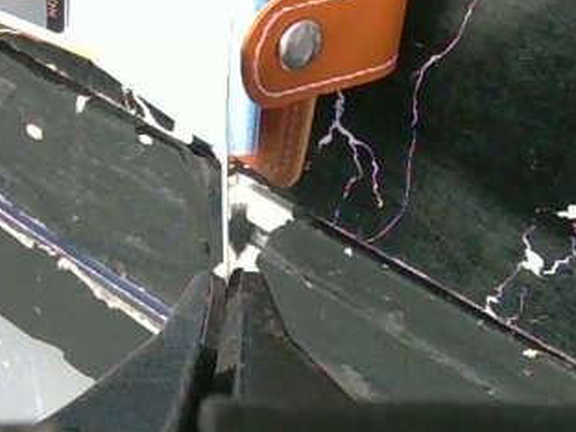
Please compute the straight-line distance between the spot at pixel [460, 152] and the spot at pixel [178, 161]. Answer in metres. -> Around 0.091m.
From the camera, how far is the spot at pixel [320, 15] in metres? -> About 0.151m from the camera.
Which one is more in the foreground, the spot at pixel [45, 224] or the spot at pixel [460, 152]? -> Should be the spot at pixel [460, 152].
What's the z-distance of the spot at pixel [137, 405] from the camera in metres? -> Close to 0.085m.
